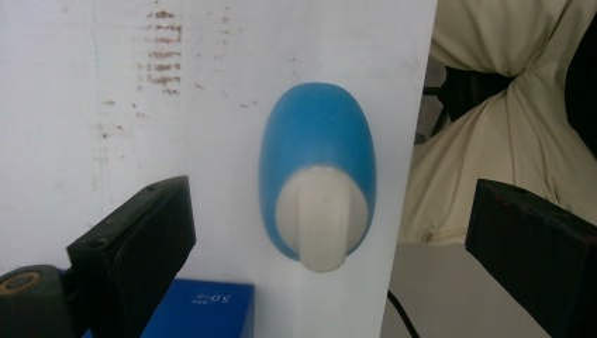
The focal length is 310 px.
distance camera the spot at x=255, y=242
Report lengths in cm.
30.9

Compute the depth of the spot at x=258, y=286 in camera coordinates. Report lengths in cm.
31.8

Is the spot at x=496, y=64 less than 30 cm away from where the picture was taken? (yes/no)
No.

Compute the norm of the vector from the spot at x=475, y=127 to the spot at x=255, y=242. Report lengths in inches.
13.6

